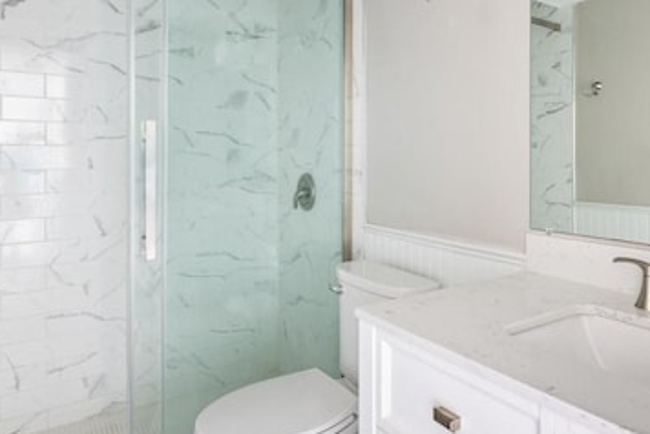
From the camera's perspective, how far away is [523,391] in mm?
696

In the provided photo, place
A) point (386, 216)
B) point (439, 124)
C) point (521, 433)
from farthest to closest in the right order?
point (386, 216) → point (439, 124) → point (521, 433)

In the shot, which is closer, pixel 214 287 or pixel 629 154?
pixel 629 154

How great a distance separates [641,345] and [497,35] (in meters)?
0.96

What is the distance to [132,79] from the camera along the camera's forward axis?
185cm

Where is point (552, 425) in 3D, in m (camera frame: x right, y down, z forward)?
(0.31, 0.28, 0.66)

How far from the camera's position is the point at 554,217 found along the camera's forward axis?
131 centimetres

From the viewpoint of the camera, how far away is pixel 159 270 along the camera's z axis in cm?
194

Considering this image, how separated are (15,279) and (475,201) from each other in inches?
76.5

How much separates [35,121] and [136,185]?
0.69 metres

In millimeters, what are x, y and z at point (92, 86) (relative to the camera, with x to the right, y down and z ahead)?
(-1023, -596, 2315)

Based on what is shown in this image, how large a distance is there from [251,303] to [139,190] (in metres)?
0.68

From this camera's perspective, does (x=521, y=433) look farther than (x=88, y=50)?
No

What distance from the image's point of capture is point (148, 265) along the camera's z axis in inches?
76.4

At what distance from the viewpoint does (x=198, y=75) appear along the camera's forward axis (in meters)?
1.91

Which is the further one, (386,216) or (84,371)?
(84,371)

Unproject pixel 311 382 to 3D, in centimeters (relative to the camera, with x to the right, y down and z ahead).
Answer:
(-3, 53, 169)

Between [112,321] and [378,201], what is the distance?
1.36 m

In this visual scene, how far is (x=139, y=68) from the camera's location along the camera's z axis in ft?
6.10

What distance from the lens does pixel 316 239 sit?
2221mm

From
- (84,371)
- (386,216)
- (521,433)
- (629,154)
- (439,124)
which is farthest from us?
(84,371)

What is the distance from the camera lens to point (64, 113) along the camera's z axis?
2283 mm

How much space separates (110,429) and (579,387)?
2.24 meters
